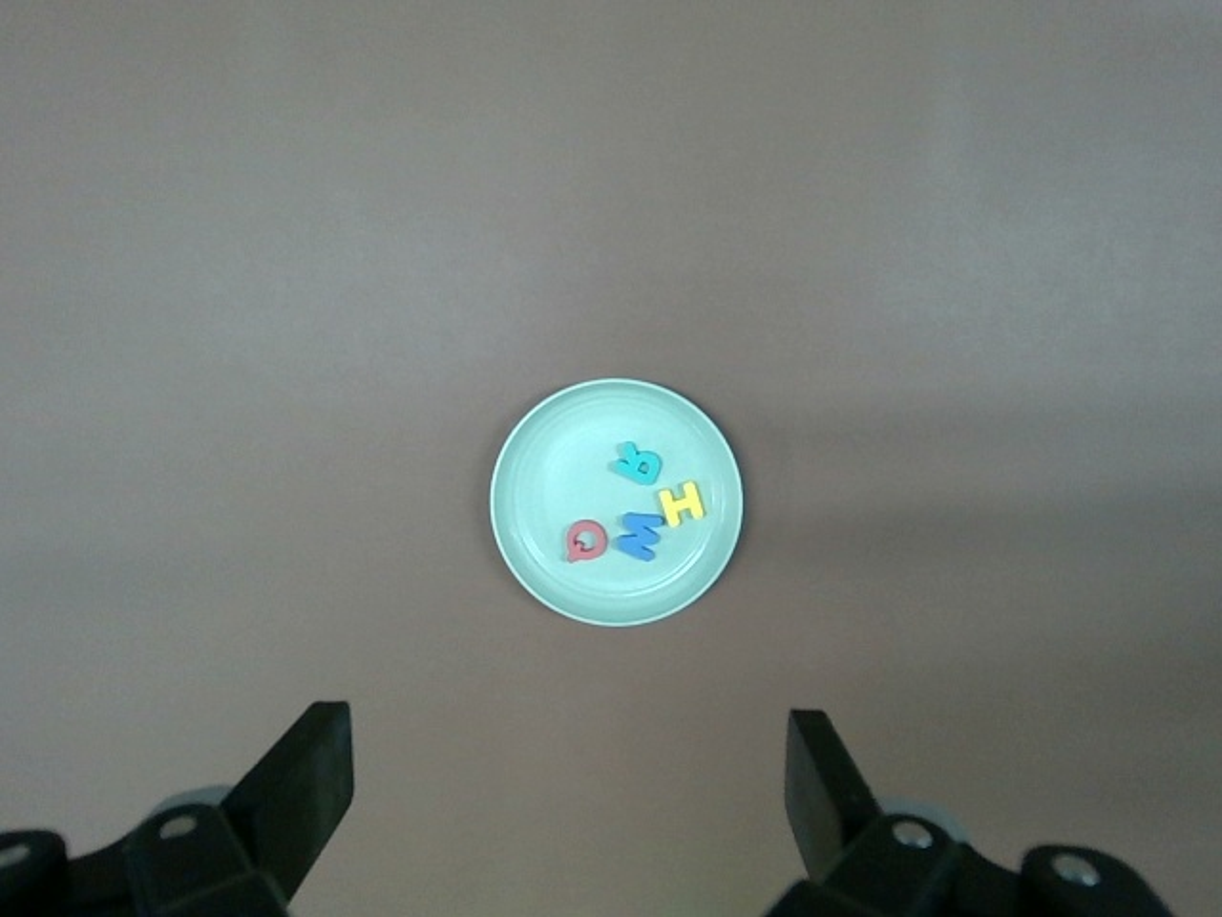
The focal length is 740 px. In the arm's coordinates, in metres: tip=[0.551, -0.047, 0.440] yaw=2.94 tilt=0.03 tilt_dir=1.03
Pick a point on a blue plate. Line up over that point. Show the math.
Blue plate: pixel (592, 467)
Where the gripper would land: (610, 479)
Gap right in the image ≈ -0.014 m
Gap up in the image ≈ 0.010 m
Image right, in the arm's axes = (cos(yaw), sin(yaw)) = (cos(2.94), sin(2.94)) = (-0.980, 0.200)
Image up, in the arm's axes = (-sin(yaw), cos(yaw)) = (-0.200, -0.980)
Move = gap right · image right + gap up · image up = -0.014 · (-0.980, 0.200) + 0.010 · (-0.200, -0.980) = (0.012, -0.013) m
Goal = tip + move = (0.551, -0.047) + (0.012, -0.013) = (0.563, -0.060) m
Distance to move = √(0.012² + (-0.013)²) = 0.018 m
Lined up before moving (within 0.02 m)? 0.018 < 0.02, so yes
